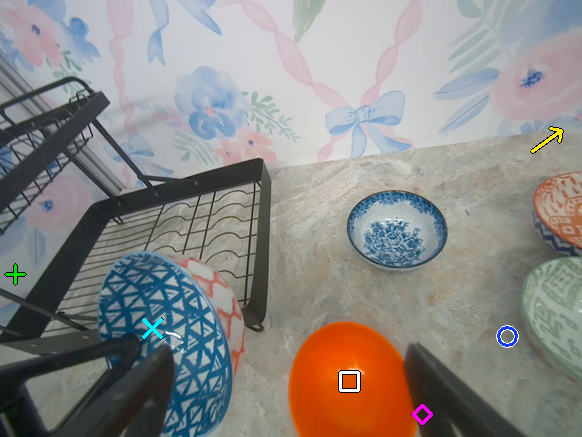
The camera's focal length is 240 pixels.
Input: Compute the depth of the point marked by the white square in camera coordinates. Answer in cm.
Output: ~26.1 cm.
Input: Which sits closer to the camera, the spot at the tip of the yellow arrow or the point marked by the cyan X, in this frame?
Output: The point marked by the cyan X.
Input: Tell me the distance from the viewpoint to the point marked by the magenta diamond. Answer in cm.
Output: ~8.4 cm.
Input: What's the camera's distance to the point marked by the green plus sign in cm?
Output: ~50.6 cm.
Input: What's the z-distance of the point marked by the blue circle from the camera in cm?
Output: ~26.1 cm.
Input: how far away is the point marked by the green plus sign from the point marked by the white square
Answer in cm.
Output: ~68.7 cm.
